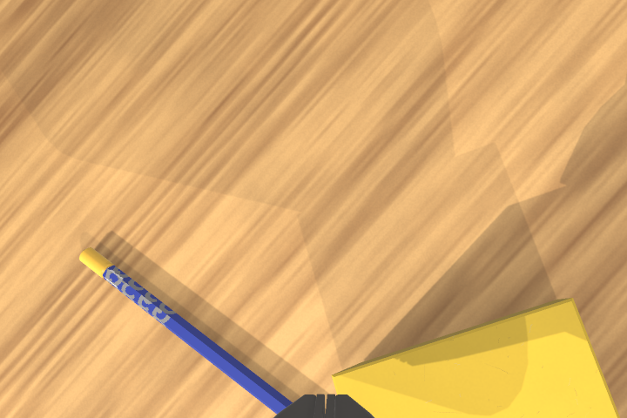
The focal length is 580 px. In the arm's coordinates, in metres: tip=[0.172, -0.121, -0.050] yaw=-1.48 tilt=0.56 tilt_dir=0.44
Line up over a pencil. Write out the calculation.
Pencil: at (185, 331)
Spot straight below the gripper: (341, 402)
Error right in the image ≈ -0.073 m
Error up in the image ≈ 0.020 m
Image right, in the arm's axes = (cos(yaw), sin(yaw)) = (cos(-1.48), sin(-1.48)) = (0.091, -0.996)
Image up, in the arm's axes = (-sin(yaw), cos(yaw)) = (0.996, 0.091)
Move = error right × image right + error up × image up = -0.073 × (0.091, -0.996) + 0.020 × (0.996, 0.091) = (0.013, 0.075) m
Goal = tip + move = (0.172, -0.121) + (0.013, 0.075) = (0.185, -0.046) m
Distance to move = √(0.013² + 0.075²) = 0.076 m
Lined up to begin with (within 0.02 m)? 0.076 ≥ 0.02, so no
